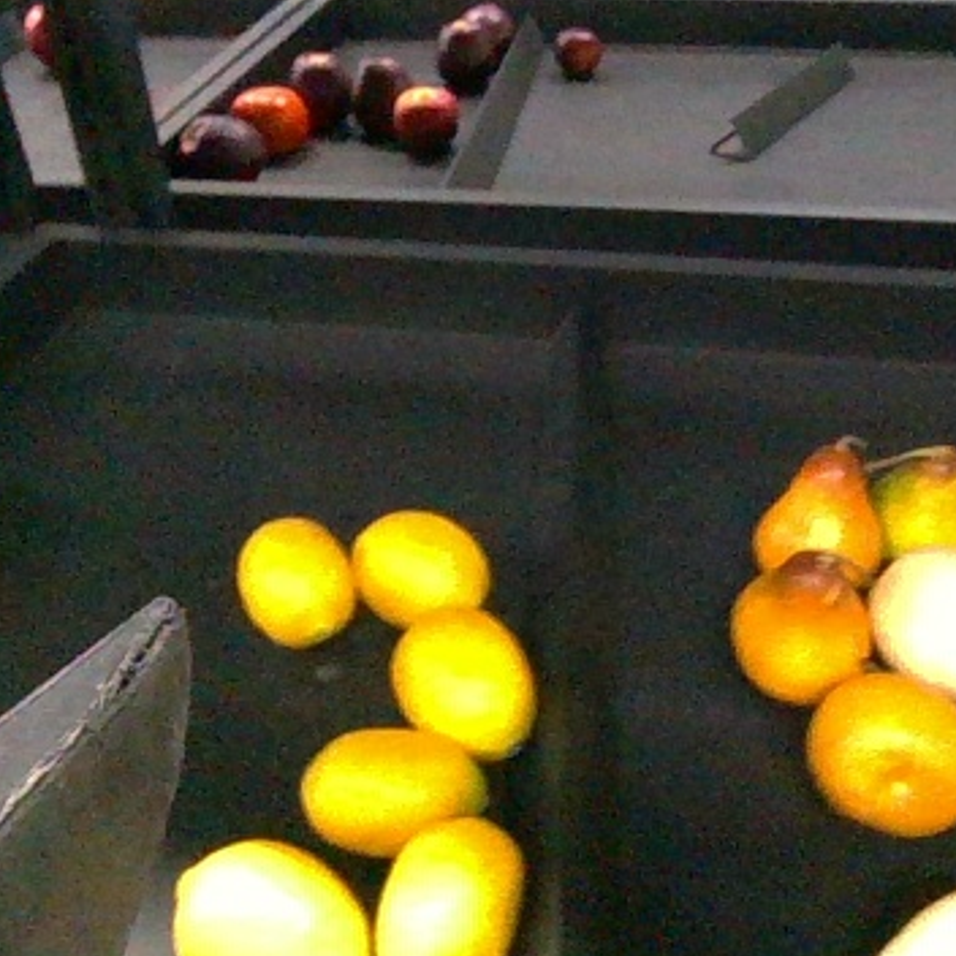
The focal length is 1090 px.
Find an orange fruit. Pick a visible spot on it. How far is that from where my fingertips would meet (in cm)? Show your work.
Where the fingertips would meet: pixel (628, 647), depth ≈ 10.0 cm
Orange fruit: pixel (897, 750), depth ≈ 50.1 cm
Forward = object depth − fingertip depth = 50.1 − 10.0 = 40.1 cm
Right of the fingertips ≈ 15.6 cm
Down from the fingertips ≈ 13.9 cm
Straight-line distance = √(forward² + right² + down²) = √(40.1² + 15.6² + 13.9²) = 45.2 cm
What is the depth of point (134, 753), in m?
0.086
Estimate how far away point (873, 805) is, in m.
0.501
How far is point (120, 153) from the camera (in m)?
0.935
